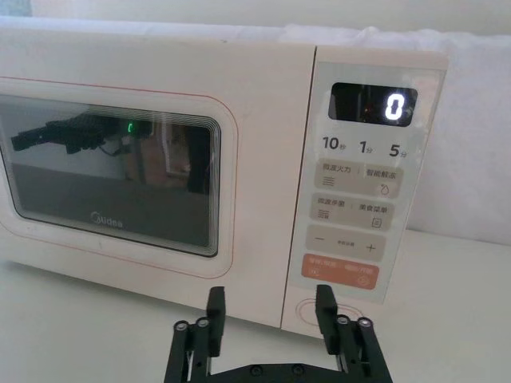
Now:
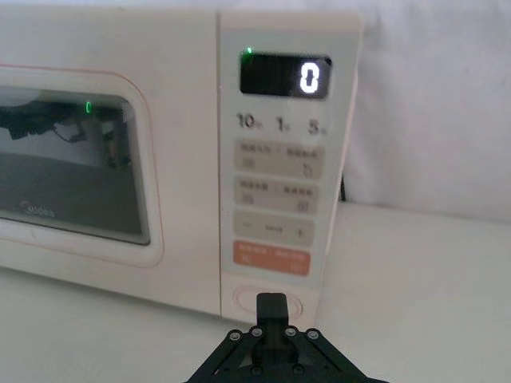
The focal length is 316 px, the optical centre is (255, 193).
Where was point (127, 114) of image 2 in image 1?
[214, 133]
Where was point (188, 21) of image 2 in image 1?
[286, 53]
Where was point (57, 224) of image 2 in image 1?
[124, 235]
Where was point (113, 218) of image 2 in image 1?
[184, 230]
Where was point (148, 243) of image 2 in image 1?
[215, 255]
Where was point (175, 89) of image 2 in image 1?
[265, 113]
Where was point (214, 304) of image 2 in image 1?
[275, 316]
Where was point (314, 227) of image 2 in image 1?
[385, 243]
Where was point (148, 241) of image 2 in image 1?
[214, 253]
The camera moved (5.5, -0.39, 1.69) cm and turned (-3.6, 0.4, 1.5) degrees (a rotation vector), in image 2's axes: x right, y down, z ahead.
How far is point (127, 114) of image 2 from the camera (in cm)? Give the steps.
In image 1: (214, 133)
Lens distortion: small
Corrected for the turn = (214, 133) rotated by (3.6, -0.4, -1.5) degrees = (209, 113)
Disparity in x = 209 - 127 = 82 px
Pixels from centre = 209 - 255 = -46 px
Depth = (focal length · move right - pixels from centre · move ahead) / disparity = (316 · 5.5 - (-46) · 1.69) / 82 = (1738 - (-77.74)) / 82 = 1815.74 / 82 = 22.1 cm
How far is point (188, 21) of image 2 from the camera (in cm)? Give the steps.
In image 1: (286, 53)
Lens distortion: small
Corrected for the turn = (286, 53) rotated by (3.6, -0.4, -1.5) degrees = (281, 28)
Disparity in x = 281 - 188 = 93 px
Pixels from centre = 281 - 255 = 26 px
Depth = (focal length · move right - pixels from centre · move ahead) / disparity = (316 · 5.5 - 26 · 1.69) / 93 = (1738 - 43.94) / 93 = 1694.06 / 93 = 18.2 cm
